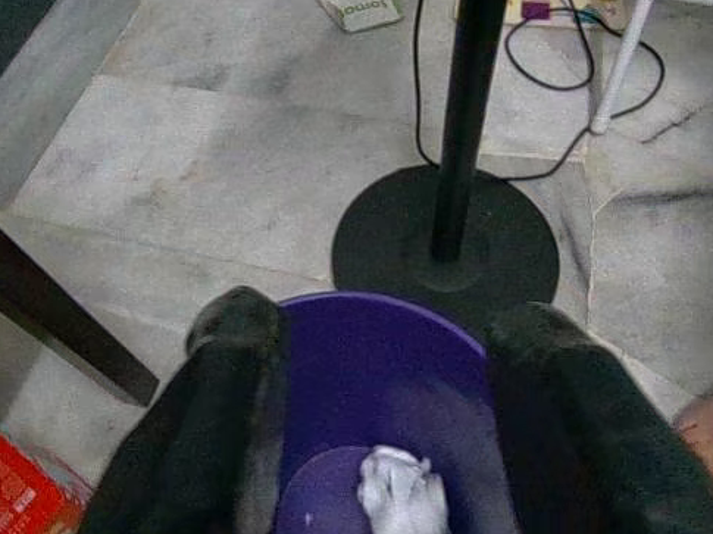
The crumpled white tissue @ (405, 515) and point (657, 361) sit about 356 millimeters from each other.
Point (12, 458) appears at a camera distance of 563 millimeters.
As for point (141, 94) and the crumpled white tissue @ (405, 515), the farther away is point (141, 94).
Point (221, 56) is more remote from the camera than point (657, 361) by 266 millimeters.
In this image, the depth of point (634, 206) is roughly 812 millimeters.
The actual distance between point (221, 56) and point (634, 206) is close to 665 millimeters.
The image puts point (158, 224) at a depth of 834 millimeters.
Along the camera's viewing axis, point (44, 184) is 874 millimeters out.
